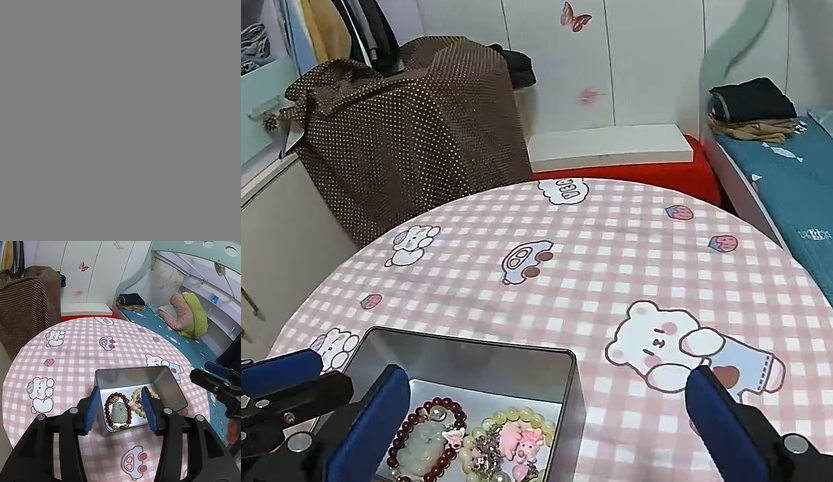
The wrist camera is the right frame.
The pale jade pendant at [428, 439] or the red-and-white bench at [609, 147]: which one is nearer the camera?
The pale jade pendant is nearer the lens.
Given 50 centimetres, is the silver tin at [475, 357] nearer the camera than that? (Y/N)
Y
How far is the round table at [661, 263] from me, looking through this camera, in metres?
Somewhere near 0.317 metres.
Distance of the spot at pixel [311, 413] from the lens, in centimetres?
12.2 centimetres.
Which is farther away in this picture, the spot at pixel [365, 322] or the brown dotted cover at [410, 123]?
I think the brown dotted cover at [410, 123].
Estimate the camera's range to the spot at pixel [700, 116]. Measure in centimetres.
It's roughly 136.2 centimetres from the lens.
